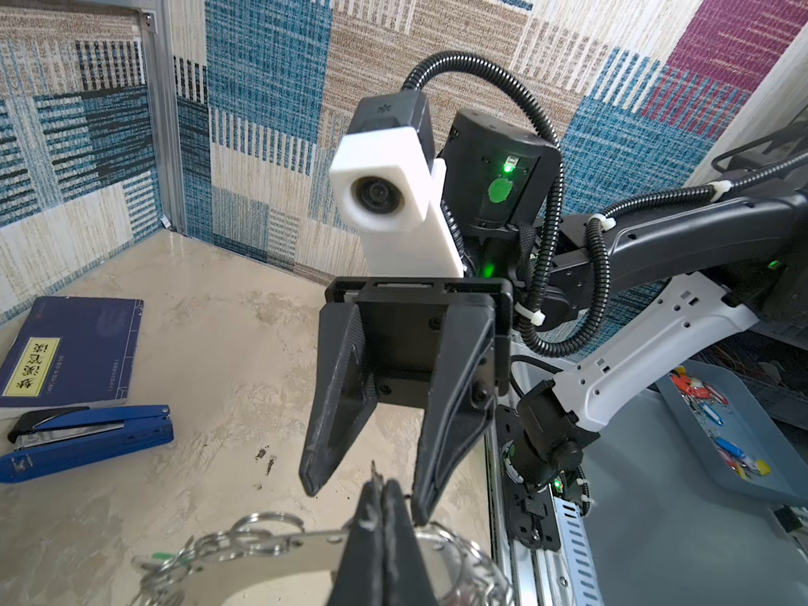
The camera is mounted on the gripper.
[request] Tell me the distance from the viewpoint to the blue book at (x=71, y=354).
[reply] Approx. 46.2 cm
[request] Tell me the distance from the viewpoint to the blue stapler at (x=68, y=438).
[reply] Approx. 37.6 cm
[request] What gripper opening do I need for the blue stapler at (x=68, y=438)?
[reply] Approx. 6.2 cm
